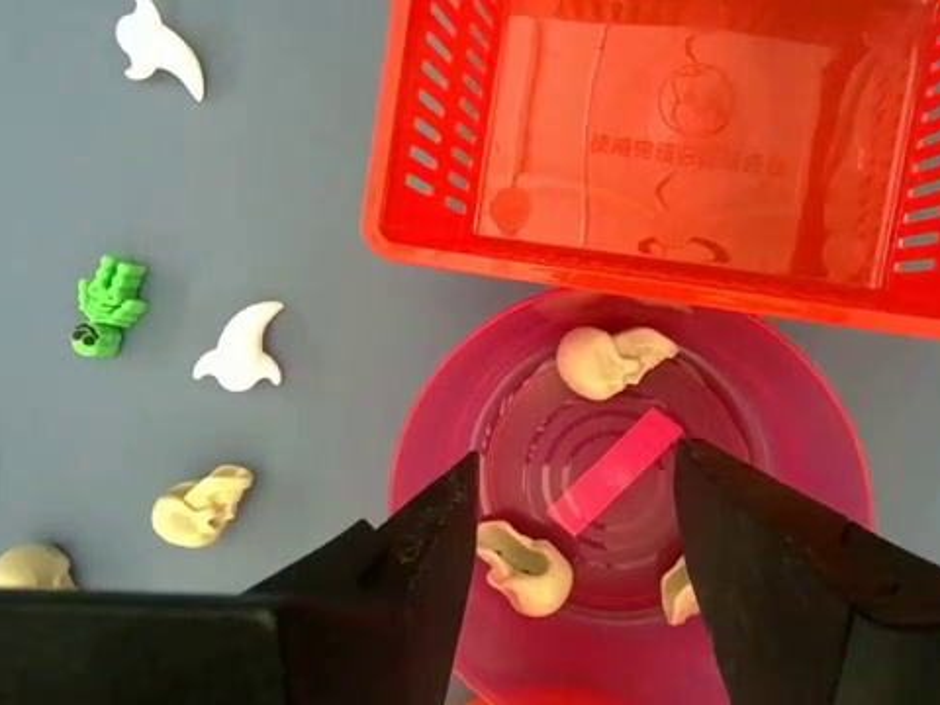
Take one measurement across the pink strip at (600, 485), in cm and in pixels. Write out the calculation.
Physical span: about 4.8 cm
Endpoints: (560, 524), (670, 418)
Apparent span = sqrt((670 - 560)^2 + (524 - 418)^2) = 153 px
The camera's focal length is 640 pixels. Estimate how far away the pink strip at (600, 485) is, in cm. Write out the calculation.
Depth = focal length * physical span / apparent span = 640 * 4.8 / 153 = 20.1 cm
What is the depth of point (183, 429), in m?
0.219
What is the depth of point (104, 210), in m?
0.218
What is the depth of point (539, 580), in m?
0.186
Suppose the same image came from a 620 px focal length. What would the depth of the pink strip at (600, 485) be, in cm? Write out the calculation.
Depth = focal length * physical span / apparent span = 620 * 4.8 / 153 = 19.5 cm
